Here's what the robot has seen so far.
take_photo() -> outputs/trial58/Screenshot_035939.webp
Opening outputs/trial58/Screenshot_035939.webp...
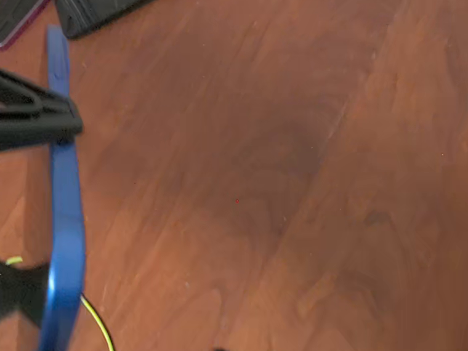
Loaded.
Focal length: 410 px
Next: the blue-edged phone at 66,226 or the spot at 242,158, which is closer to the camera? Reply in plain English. The nearer one is the blue-edged phone at 66,226.
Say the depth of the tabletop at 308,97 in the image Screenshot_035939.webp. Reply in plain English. Roughly 12.6in.
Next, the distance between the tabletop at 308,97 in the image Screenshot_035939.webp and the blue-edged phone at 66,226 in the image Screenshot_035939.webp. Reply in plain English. 9.8in
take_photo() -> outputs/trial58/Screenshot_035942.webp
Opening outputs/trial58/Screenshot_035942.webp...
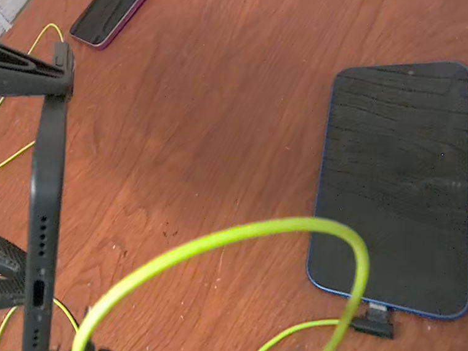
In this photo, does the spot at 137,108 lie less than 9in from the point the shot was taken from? no
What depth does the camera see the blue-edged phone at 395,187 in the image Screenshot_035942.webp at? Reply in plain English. Estimated at 11.2in.
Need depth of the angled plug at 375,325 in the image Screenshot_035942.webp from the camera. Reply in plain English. The camera is 10.0in from the angled plug at 375,325 in the image Screenshot_035942.webp.
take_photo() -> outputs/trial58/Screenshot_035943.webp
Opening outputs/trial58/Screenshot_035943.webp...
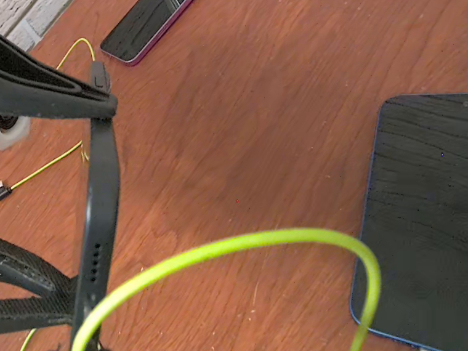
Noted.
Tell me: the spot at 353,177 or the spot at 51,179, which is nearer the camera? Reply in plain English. The spot at 353,177 is closer to the camera.
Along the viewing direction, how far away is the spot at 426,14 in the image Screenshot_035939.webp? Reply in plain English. 13.5in, roughly.
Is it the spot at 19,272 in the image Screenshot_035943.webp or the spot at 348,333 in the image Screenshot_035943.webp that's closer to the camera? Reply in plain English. I'd say the spot at 19,272 in the image Screenshot_035943.webp.
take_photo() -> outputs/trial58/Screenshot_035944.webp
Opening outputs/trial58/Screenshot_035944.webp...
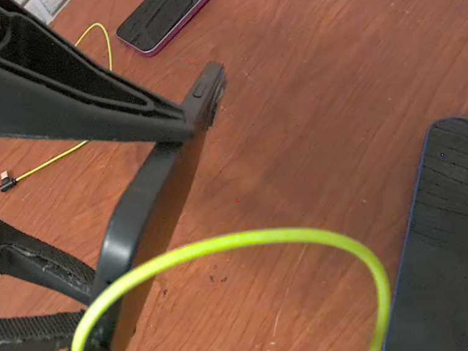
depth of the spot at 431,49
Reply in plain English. Around 13.2in.
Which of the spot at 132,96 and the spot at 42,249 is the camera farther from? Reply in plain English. The spot at 42,249 is more distant.
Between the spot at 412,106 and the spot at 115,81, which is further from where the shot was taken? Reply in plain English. The spot at 412,106 lies farther out.
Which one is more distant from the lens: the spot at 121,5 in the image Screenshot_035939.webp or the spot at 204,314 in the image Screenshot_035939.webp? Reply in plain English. That would be the spot at 121,5 in the image Screenshot_035939.webp.
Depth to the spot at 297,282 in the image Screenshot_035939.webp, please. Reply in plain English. About 10.7in.
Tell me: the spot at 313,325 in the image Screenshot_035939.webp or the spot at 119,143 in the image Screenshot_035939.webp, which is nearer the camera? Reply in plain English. It looks like the spot at 313,325 in the image Screenshot_035939.webp is nearer.
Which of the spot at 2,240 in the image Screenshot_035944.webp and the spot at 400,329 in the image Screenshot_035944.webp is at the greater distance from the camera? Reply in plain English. Looks like the spot at 400,329 in the image Screenshot_035944.webp.
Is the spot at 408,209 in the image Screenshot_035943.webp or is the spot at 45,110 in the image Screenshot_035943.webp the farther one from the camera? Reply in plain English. The spot at 408,209 in the image Screenshot_035943.webp, it's more distant.
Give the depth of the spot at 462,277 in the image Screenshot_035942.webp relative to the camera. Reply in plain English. Looks like 10.1in.
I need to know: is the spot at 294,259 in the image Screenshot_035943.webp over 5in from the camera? yes
